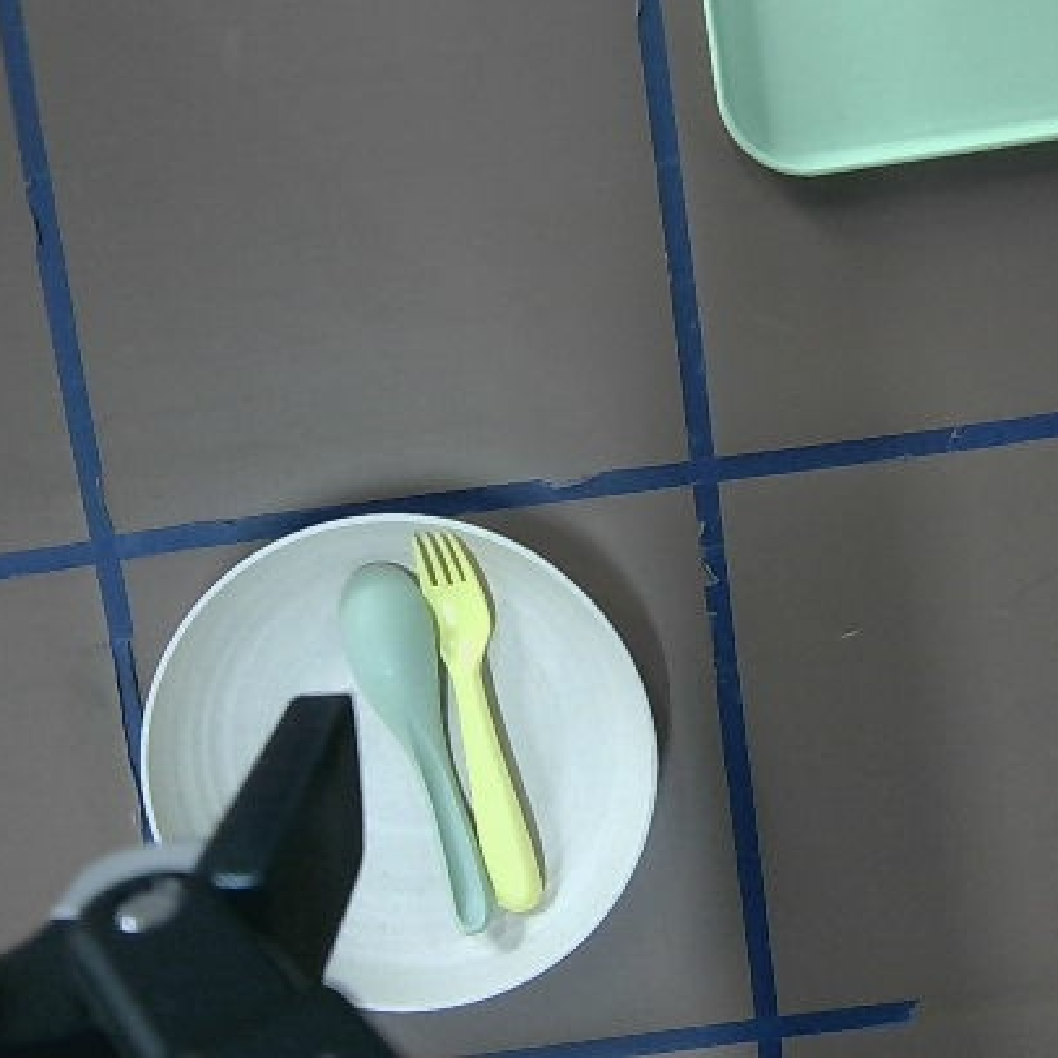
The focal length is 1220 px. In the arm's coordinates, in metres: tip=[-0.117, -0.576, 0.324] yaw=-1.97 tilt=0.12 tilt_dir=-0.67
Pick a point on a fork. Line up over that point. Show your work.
Fork: at (446, 569)
Where the gripper would land: (655, 454)
Error right in the picture ~ -0.083 m
Error up in the picture ~ -0.044 m
Picture right, in the arm's axes = (cos(yaw), sin(yaw)) = (cos(-1.97), sin(-1.97)) = (-0.389, -0.921)
Picture up, in the arm's axes = (-sin(yaw), cos(yaw)) = (0.921, -0.389)
Move = error right * picture right + error up * picture up = -0.083 * (-0.389, -0.921) + (-0.044) * (0.921, -0.389) = (-0.008, 0.094) m
Target = tip + move = (-0.117, -0.576) + (-0.008, 0.094) = (-0.125, -0.482) m
Distance to move = sqrt((-0.008)**2 + 0.094**2) = 0.094 m
Lined up already (within 0.02 m)? 0.094 >= 0.02, so no
